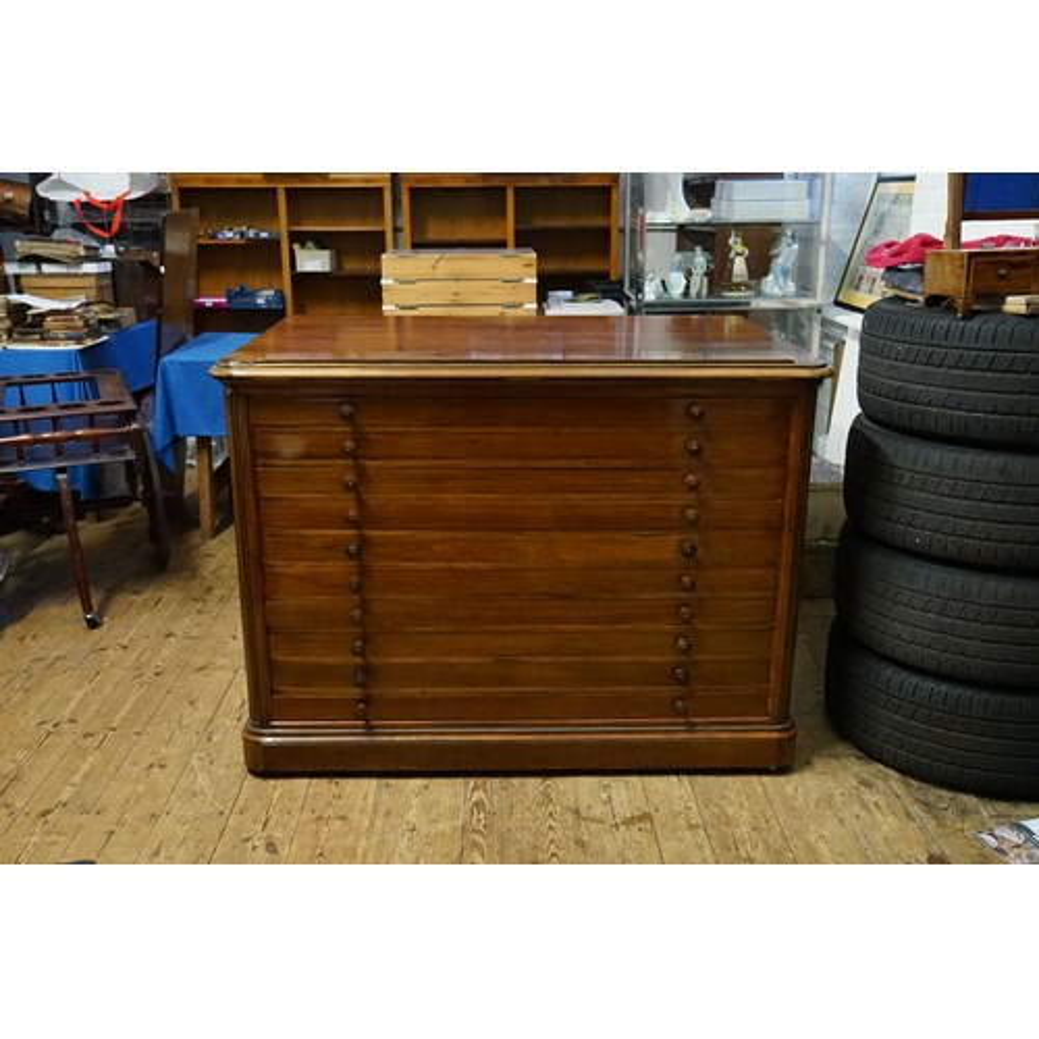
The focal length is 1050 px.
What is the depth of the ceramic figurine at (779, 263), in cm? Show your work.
Opposite edges: (785, 229), (780, 296)
Real size ~ 31.5 cm
Size in pixels = sqrt((785 - 780)**2 + (296 - 229)**2) = 67 px
Depth = focal length * real size / size in pixels = 1050 * 31.5 / 67 = 493.7 cm
